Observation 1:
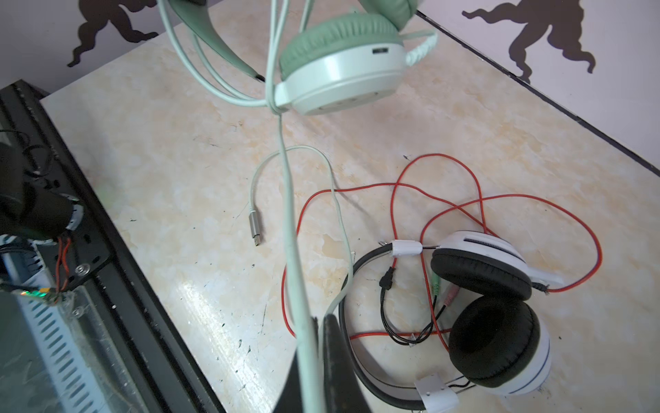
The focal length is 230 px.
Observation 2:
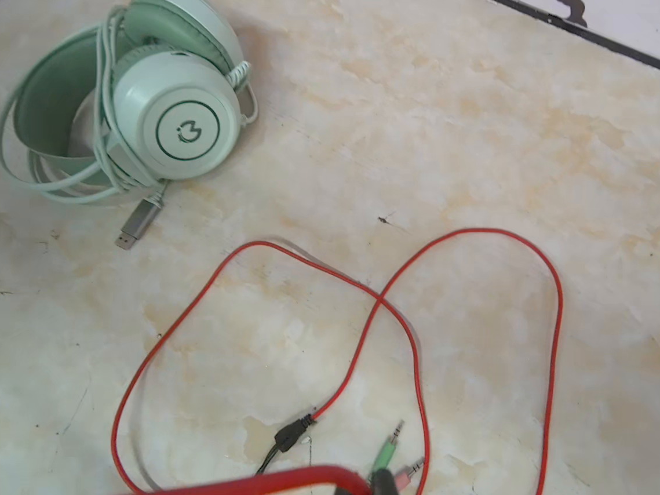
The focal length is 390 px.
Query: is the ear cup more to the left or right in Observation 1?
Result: right
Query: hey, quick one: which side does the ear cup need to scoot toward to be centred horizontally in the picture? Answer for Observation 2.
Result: right
